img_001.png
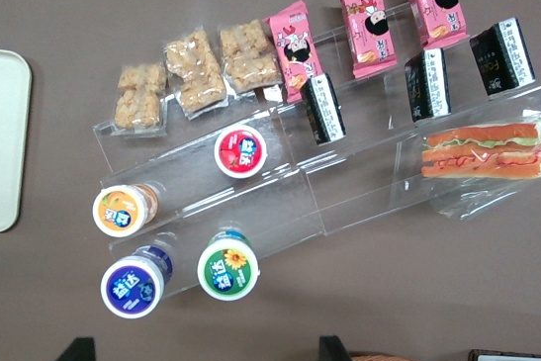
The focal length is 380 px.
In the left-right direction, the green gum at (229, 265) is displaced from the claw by 0.4 cm to the right.
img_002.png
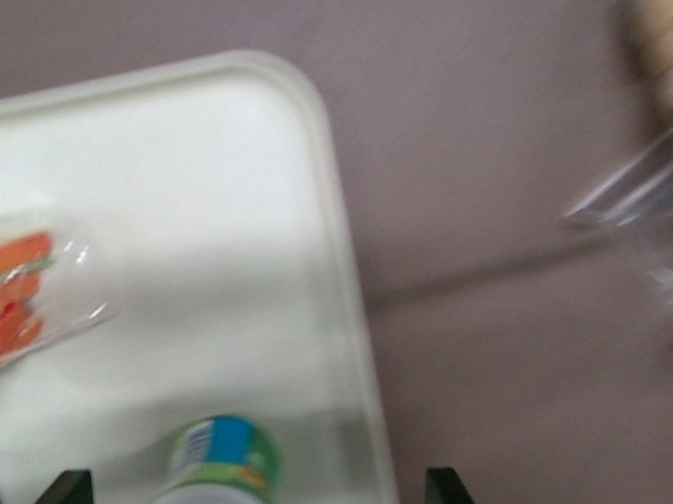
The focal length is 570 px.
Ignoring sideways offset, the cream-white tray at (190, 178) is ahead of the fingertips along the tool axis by 9.9 cm.
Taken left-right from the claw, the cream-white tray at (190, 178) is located 3.8 cm to the left.
